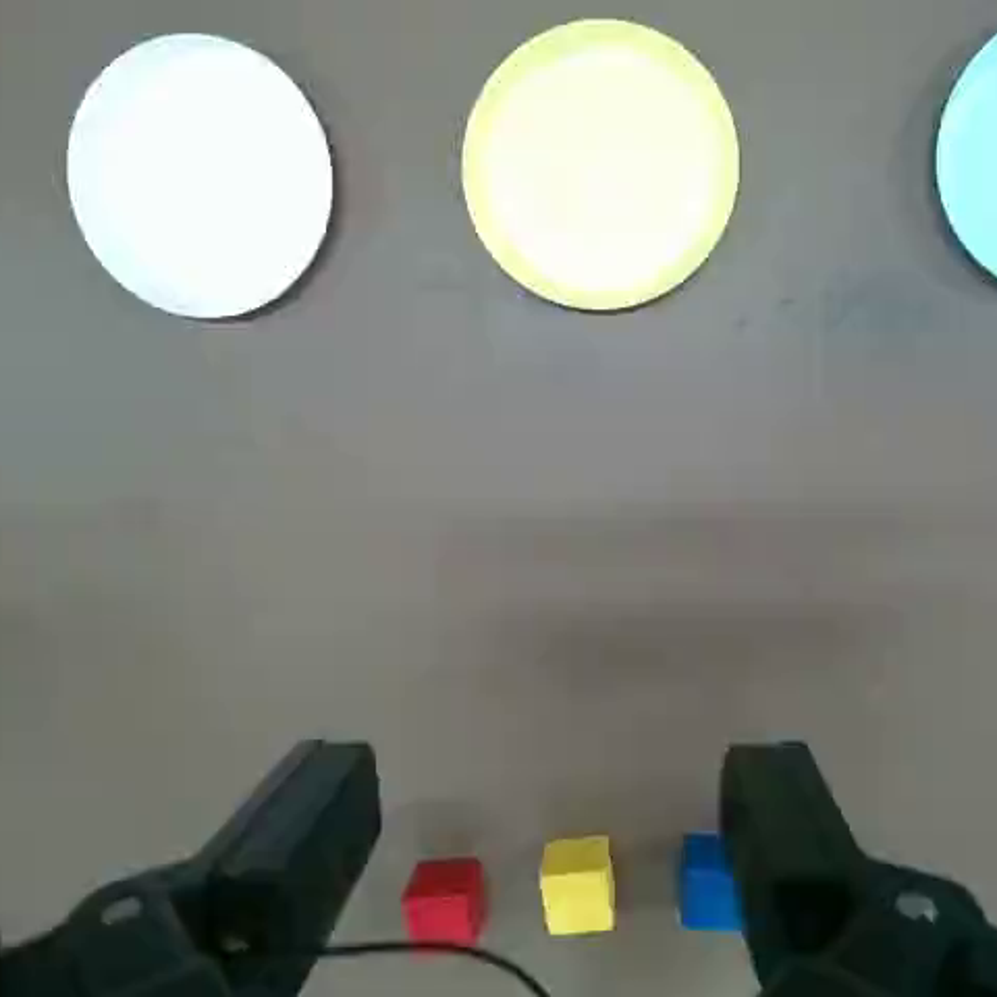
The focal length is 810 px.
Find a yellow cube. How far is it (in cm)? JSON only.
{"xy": [574, 867], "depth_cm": 58.9}
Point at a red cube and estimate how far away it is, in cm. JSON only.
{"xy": [445, 892], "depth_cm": 59.3}
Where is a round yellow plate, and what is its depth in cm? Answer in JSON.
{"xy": [603, 144], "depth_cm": 54.2}
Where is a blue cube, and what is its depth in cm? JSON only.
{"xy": [709, 902], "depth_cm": 58.1}
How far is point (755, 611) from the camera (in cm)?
59.6
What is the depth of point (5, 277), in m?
0.576
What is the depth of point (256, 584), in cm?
60.6
